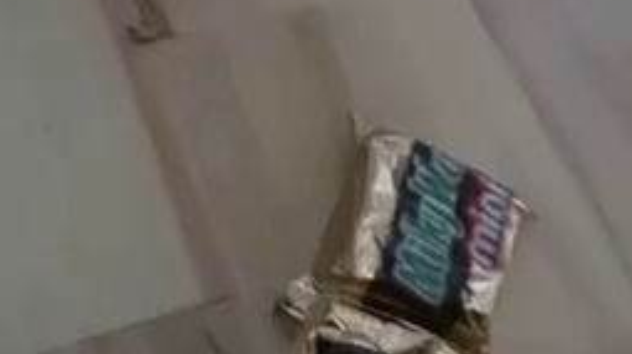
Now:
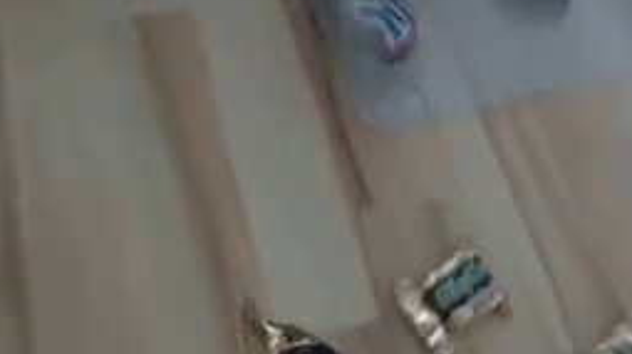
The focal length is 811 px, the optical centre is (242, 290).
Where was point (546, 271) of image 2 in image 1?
[565, 151]
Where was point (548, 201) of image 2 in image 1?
[544, 9]
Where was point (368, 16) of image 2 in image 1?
out of view
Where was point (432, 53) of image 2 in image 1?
out of view
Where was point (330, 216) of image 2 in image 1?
[70, 59]
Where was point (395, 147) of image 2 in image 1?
out of view
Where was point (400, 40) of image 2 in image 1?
out of view
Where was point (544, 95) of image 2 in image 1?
out of view
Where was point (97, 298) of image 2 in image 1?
out of view
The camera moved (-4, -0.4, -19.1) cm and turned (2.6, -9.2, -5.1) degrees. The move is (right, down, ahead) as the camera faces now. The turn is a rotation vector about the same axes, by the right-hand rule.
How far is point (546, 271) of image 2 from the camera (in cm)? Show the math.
Match in image 1: (565, 151)
Lens distortion: small
Corrected for the turn = (565, 151) rotated by (-2.6, 9.2, 5.1) degrees = (736, 216)
Shift in x = 736 - 546 = 190 px
Pixels from centre = 736 - 242 = 494 px
Depth = (focal length * move right - pixels from centre * move ahead) / shift = (811 * (-4) - 494 * (-19.1)) / 190 = (-3244 - (-9435.4)) / 190 = 6191.4 / 190 = 32.6 cm
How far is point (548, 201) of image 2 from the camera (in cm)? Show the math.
Match in image 1: (544, 9)
Lens distortion: small
Corrected for the turn = (544, 9) rotated by (-2.6, 9.2, 5.1) degrees = (722, 65)
Shift in x = 722 - 548 = 174 px
Pixels from centre = 722 - 242 = 480 px
Depth = (focal length * move right - pixels from centre * move ahead) / shift = (811 * (-4) - 480 * (-19.1)) / 174 = (-3244 - (-9168)) / 174 = 5924 / 174 = 34.0 cm
